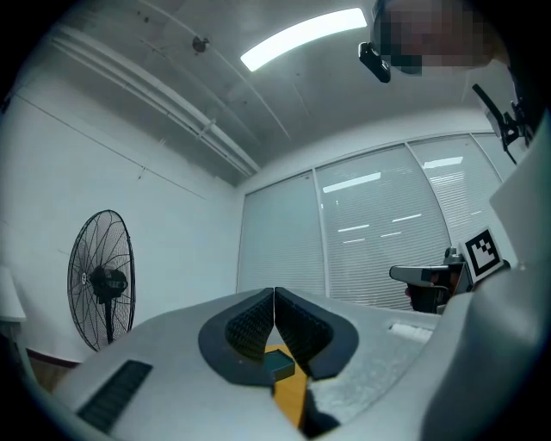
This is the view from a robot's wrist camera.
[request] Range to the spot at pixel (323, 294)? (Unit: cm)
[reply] 100.4 cm
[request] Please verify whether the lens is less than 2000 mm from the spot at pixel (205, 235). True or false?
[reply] true
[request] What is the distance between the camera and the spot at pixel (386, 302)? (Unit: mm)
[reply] 715 mm
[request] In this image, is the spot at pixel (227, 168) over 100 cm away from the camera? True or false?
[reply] true
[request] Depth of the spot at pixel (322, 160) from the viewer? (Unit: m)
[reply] 1.490 m
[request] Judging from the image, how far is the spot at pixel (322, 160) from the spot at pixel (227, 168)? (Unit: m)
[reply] 1.710 m
